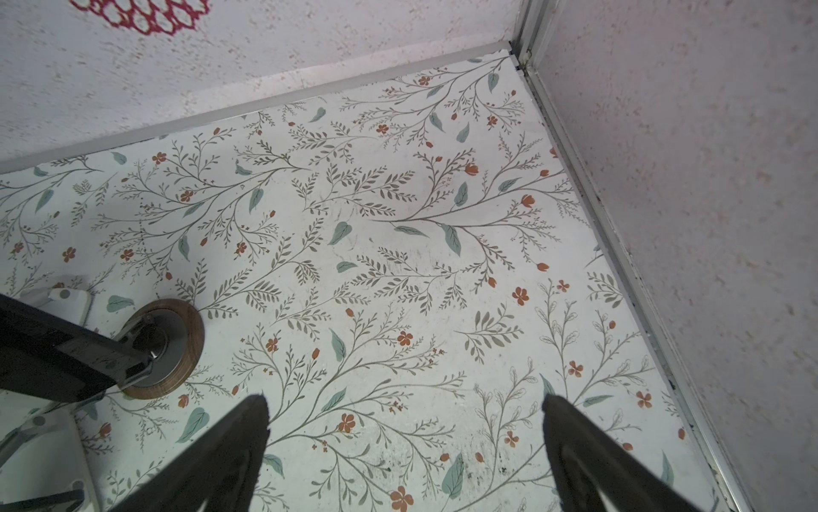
1. What forward distance along the gripper's pointing direction separates the fingertips from the floral-printed table sheet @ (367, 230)? Roughly is fine.
24 cm.
2. left or right of the gripper, the brown round stand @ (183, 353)?
Left.
3. Which way is the floral-printed table sheet from the fingertips, left or right, and how far? Roughly is fine.
Left 4 cm.
4. Along the gripper's pointing direction, how far is the fingertip plane from the brown round stand? Roughly is fine.
15 cm.
